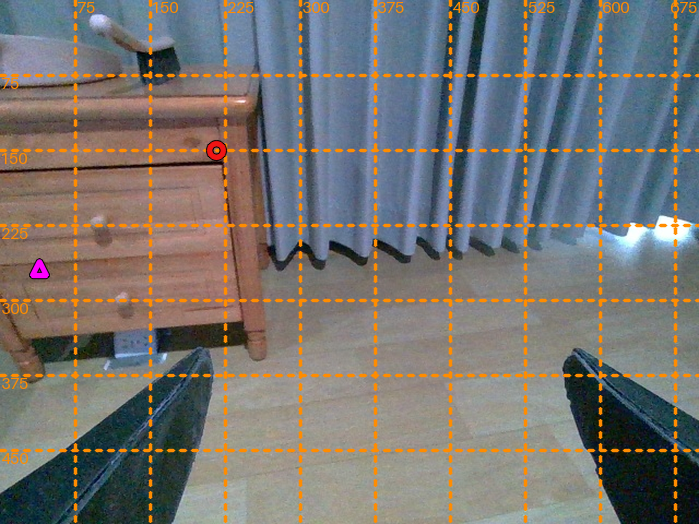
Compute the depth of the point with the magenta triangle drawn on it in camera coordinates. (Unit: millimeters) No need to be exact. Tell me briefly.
Approximately 703 mm.
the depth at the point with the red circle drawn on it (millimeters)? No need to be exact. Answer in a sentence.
It's 666 mm away.
